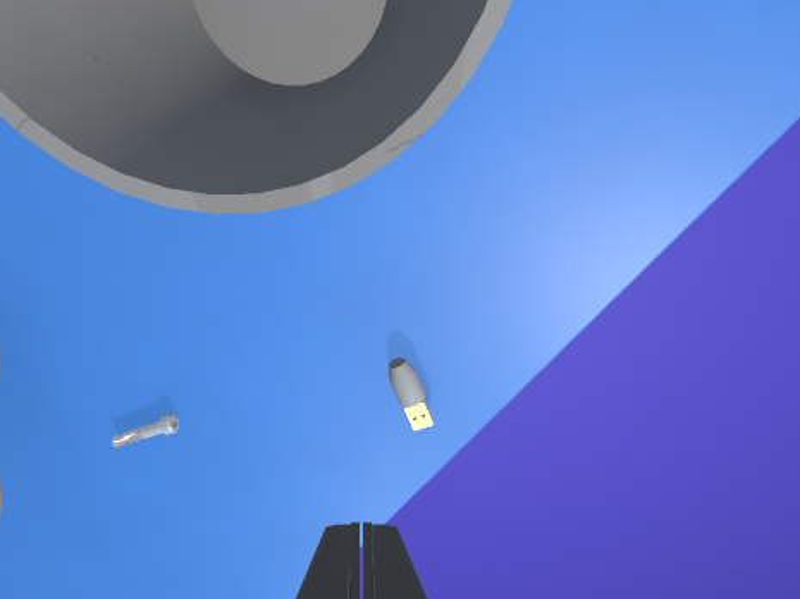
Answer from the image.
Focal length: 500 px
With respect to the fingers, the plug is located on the right.
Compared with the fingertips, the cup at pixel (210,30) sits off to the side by 4.2cm to the left.
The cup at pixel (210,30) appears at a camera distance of 13.8cm.
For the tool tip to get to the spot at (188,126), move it 3.4cm to the left, 8.0cm up and 2.7cm forward.
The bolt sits 12.6cm from the gripper's fingertips.
